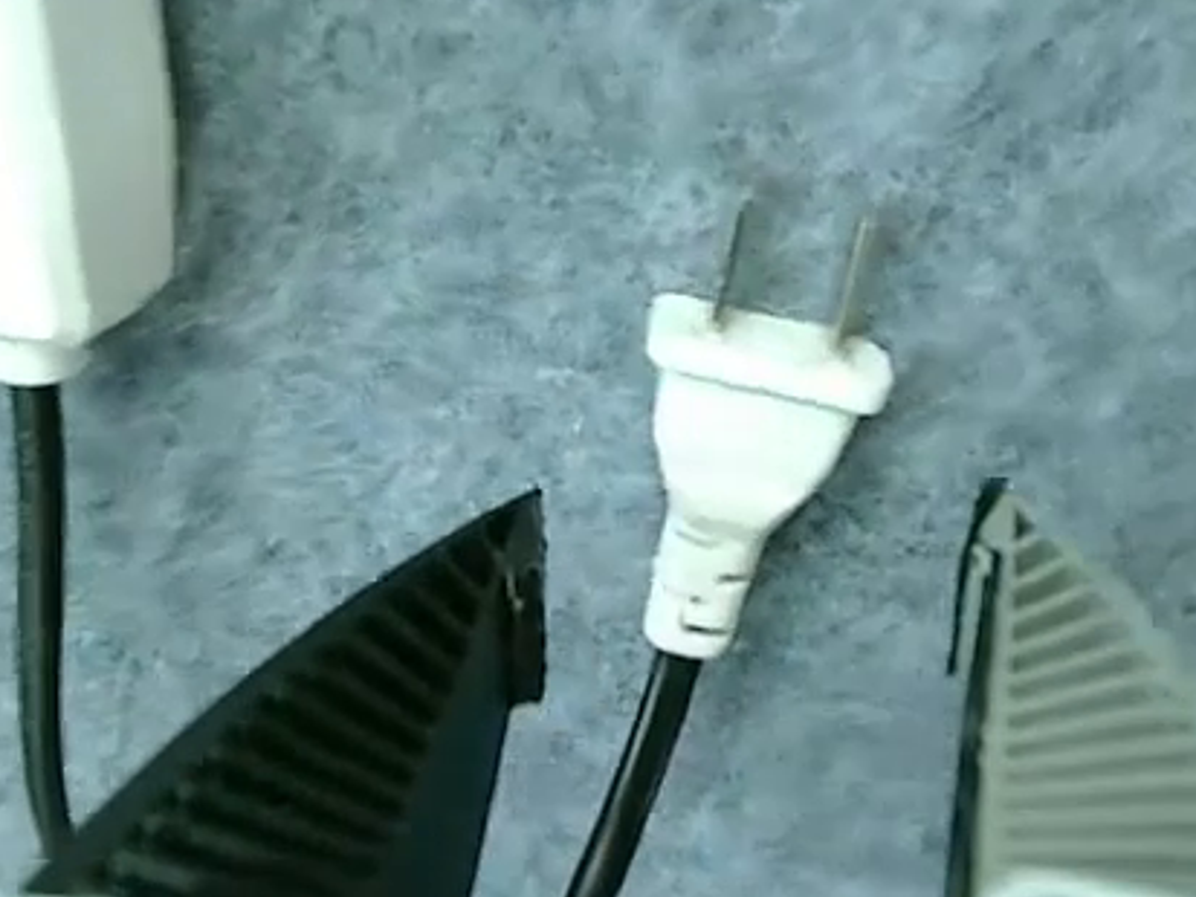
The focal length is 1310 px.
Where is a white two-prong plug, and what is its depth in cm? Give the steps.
Position in the image: (765, 394)
Opposite edges: (654, 436), (845, 438)
Size in the image = sqrt((845 - 654)^2 + (438 - 436)^2) = 191 px
Physical size ≈ 2.0 cm
Distance from the camera = focal length * physical size / size in the image = 1310 * 2.0 / 191 = 13.7 cm
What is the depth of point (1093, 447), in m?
0.15
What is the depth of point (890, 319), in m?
0.15
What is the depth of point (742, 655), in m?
0.17
